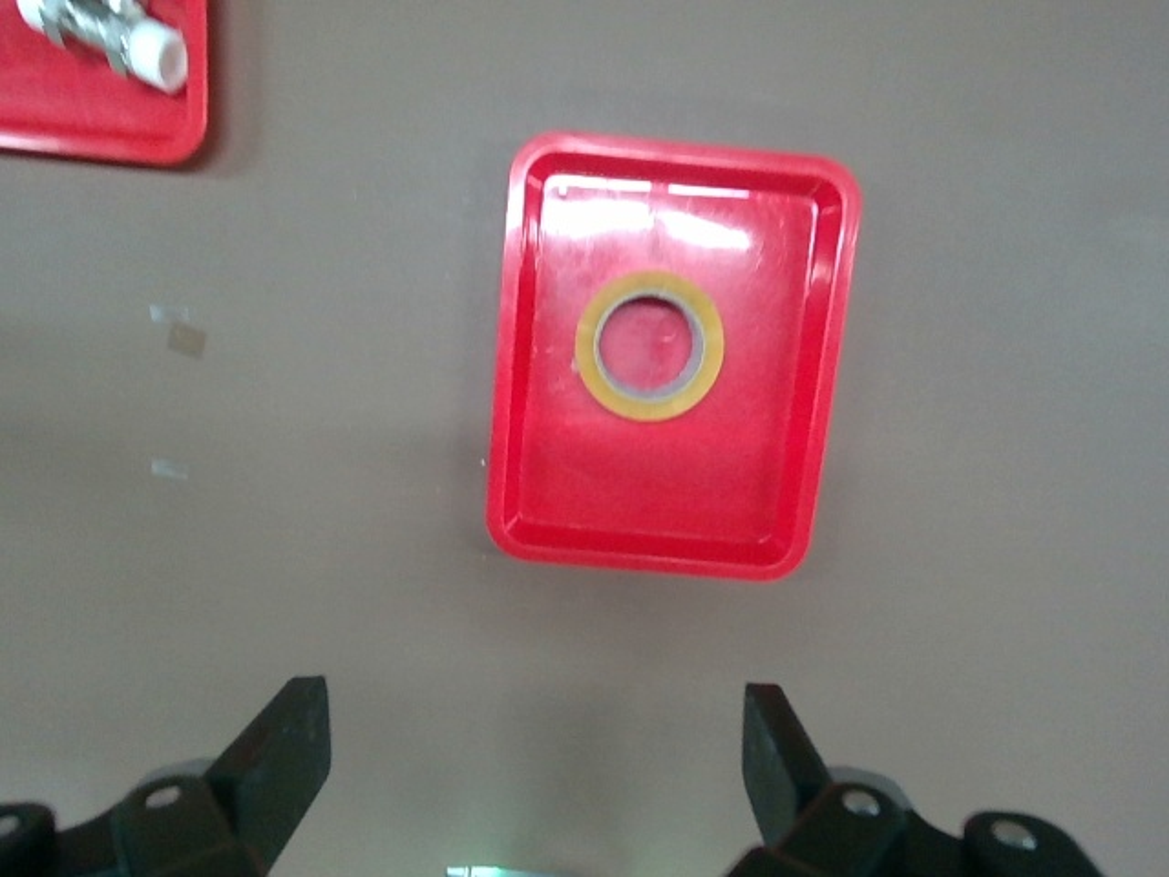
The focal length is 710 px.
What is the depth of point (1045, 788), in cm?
64.7
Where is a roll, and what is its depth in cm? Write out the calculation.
Location: (649, 346)
Edges: (650, 271), (650, 421)
Size in the image = 421 − 271 = 150 px
True size ≈ 11.9 cm
Distance from the camera = focal length × true size / size in the image = 710 × 11.9 / 150 = 56.3 cm
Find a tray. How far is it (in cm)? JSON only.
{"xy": [550, 496], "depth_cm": 60.0}
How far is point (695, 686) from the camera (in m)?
0.632
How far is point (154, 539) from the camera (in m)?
0.611
